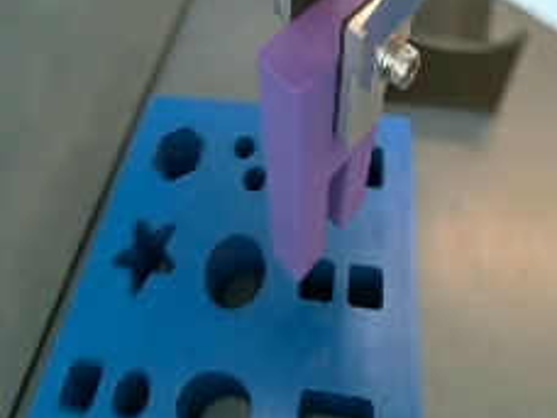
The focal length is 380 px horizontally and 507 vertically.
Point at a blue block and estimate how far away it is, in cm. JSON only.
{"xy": [147, 360], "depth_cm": 23.8}
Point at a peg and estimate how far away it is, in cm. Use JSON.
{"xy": [306, 140], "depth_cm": 13.6}
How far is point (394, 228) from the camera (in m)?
0.275
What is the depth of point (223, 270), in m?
0.293
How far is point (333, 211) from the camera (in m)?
0.214
